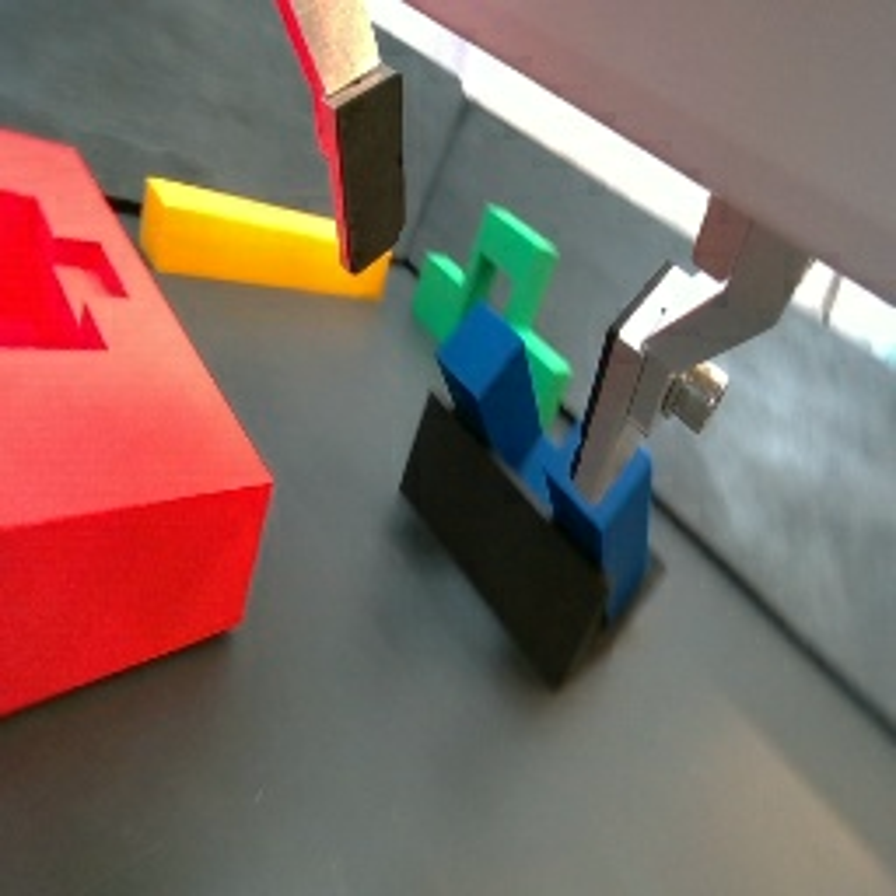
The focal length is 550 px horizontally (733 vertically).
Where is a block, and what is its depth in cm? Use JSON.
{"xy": [190, 232], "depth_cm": 37.0}
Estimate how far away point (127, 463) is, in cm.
15.3
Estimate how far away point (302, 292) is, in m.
0.45
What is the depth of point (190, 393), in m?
0.19
